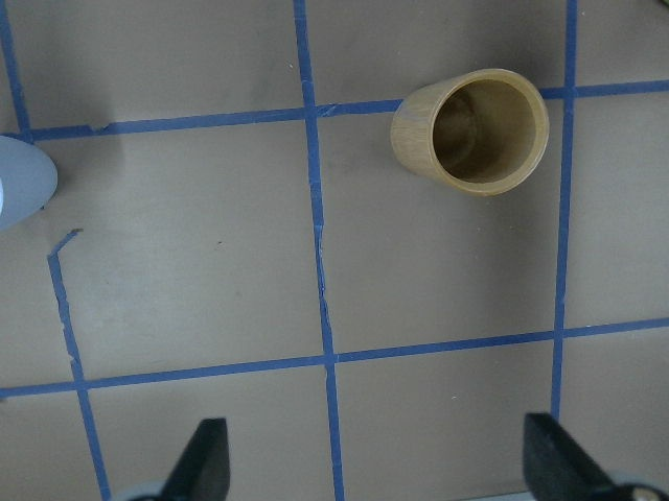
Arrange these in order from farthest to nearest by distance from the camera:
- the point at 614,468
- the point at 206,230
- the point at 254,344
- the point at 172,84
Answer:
the point at 614,468
the point at 254,344
the point at 206,230
the point at 172,84

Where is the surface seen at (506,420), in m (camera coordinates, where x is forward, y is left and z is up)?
(0.524, -0.183, -0.183)

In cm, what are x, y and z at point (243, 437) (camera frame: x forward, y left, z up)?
(50.5, 9.7, -19.5)

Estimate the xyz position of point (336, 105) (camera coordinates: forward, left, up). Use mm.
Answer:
(431, 1, 128)

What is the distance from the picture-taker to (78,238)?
1.453 feet

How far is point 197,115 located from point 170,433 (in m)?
0.318

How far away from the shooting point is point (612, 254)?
486 millimetres

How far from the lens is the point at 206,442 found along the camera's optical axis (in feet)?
0.420

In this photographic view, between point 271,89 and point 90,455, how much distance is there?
40.9cm

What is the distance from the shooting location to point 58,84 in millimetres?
410

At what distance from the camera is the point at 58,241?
44.2cm

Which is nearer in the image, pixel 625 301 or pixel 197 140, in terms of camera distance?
pixel 197 140

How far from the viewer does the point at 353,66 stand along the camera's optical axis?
42.4 cm

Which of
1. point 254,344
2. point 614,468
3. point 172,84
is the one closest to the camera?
point 172,84

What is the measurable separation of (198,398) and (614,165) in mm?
466

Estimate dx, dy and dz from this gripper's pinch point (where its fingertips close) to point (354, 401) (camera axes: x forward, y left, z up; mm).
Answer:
(344, -7, -99)

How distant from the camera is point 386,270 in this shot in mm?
472

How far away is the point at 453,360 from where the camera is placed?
0.502 meters

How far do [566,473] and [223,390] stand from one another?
16.45 inches

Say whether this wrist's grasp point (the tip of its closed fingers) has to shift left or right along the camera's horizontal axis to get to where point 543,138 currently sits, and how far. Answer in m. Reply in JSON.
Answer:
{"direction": "right", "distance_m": 0.132}

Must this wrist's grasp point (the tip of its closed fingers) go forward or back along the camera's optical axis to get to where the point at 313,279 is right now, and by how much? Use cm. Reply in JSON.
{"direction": "forward", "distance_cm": 30.9}

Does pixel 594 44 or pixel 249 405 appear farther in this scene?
pixel 249 405

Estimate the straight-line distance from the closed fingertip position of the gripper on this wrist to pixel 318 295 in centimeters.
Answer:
31.5

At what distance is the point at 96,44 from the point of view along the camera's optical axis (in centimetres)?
40.5

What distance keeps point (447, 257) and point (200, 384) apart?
0.907ft

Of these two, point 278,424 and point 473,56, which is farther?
point 278,424

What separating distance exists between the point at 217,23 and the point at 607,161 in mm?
377
